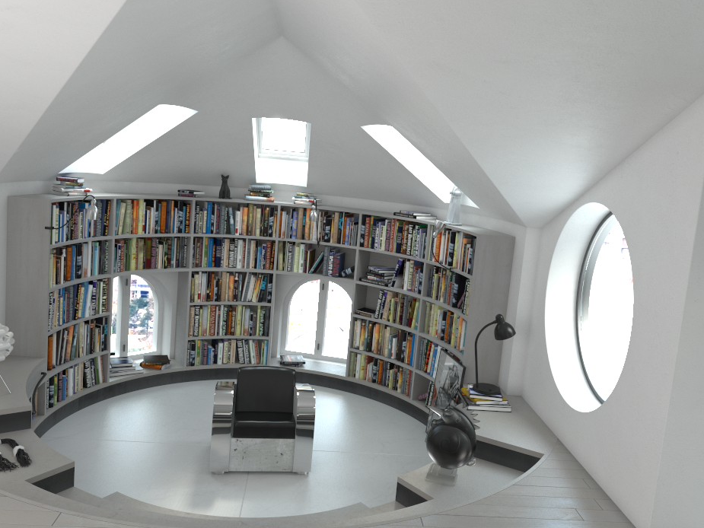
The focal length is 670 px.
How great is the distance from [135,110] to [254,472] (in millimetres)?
3095

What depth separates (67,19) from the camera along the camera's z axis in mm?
3119

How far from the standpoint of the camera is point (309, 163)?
724 cm

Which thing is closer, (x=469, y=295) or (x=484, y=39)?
(x=484, y=39)

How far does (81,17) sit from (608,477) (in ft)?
12.8

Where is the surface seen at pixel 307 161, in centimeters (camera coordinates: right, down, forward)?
(-50, -117, 767)

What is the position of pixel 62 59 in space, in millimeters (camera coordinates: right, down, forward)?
(-1482, -1048, 3468)

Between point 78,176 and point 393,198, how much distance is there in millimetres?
3216

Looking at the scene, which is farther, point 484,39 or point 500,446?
point 500,446

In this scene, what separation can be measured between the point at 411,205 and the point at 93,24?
467 centimetres

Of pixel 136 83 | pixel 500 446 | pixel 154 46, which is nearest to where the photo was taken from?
pixel 154 46

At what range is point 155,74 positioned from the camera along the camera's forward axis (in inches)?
181

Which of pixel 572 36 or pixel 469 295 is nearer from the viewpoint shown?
pixel 572 36

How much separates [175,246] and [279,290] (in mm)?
1370

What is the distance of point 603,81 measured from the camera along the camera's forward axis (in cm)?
336

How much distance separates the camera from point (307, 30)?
14.5ft

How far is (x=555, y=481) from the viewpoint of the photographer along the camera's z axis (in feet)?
14.1

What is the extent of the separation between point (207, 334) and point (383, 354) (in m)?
1.99

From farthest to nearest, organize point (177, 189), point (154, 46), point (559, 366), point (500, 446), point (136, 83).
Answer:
1. point (177, 189)
2. point (559, 366)
3. point (500, 446)
4. point (136, 83)
5. point (154, 46)

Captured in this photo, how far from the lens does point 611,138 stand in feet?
13.0

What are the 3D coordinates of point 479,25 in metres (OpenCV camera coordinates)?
(0.57, -1.06, 2.97)

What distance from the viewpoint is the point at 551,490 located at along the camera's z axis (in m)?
4.18

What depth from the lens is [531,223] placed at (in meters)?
5.55
